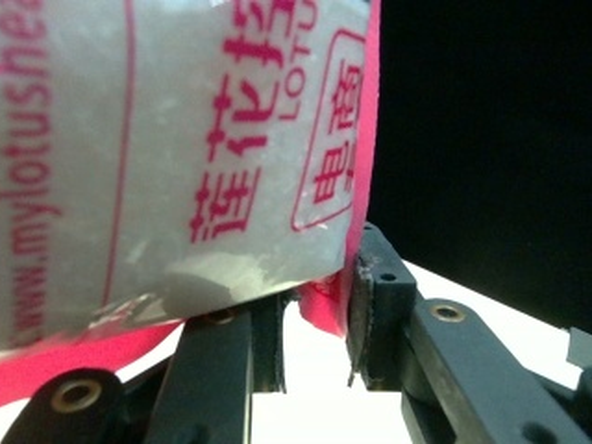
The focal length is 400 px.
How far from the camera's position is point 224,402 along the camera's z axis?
0.170 feet

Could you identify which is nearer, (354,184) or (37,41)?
(37,41)

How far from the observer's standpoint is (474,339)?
0.065 m

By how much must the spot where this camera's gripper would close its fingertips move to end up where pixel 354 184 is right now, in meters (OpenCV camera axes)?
(0.007, -0.015, -0.039)

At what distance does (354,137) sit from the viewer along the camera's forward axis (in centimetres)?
6.8

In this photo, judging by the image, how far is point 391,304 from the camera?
0.246 ft

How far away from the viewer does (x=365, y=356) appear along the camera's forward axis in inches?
3.15

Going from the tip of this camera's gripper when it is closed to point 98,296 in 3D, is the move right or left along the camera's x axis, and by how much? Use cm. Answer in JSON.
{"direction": "left", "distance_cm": 3.1}

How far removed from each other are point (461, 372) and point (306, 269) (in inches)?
1.22

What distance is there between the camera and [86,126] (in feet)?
0.137

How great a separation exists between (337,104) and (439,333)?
40mm

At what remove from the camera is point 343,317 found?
0.289 feet

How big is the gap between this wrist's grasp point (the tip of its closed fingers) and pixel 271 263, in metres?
0.045

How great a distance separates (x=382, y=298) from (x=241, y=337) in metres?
0.027

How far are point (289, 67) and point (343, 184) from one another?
0.024 meters

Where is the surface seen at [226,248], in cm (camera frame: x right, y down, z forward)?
(-1.1, 0.4, 6.2)

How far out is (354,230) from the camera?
81 millimetres

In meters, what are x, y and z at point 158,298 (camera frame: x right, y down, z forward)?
(-0.021, 0.012, 0.060)

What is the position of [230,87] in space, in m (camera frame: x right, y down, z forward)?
(-0.008, -0.017, 0.049)

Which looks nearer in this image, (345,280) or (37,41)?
(37,41)

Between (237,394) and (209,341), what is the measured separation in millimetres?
13

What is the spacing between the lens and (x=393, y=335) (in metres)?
0.078

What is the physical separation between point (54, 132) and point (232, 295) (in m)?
0.038

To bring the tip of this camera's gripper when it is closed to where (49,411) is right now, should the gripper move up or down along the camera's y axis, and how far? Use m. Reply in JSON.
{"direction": "down", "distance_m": 0.018}

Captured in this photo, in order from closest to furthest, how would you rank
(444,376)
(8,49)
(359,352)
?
(8,49) < (444,376) < (359,352)

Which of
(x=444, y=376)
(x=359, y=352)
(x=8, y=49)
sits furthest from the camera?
(x=359, y=352)

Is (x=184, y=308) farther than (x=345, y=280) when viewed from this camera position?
No
